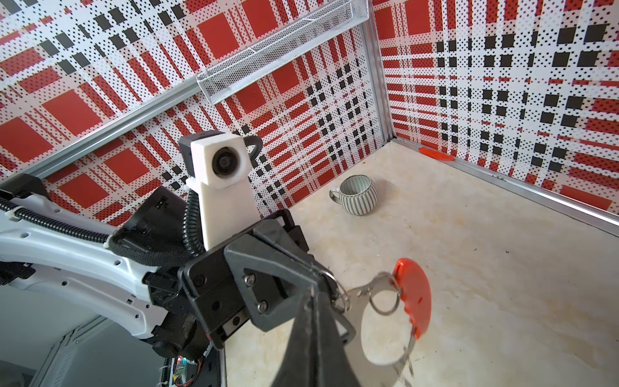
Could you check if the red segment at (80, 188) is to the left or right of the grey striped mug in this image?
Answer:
left
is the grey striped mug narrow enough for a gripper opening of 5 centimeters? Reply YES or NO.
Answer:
NO
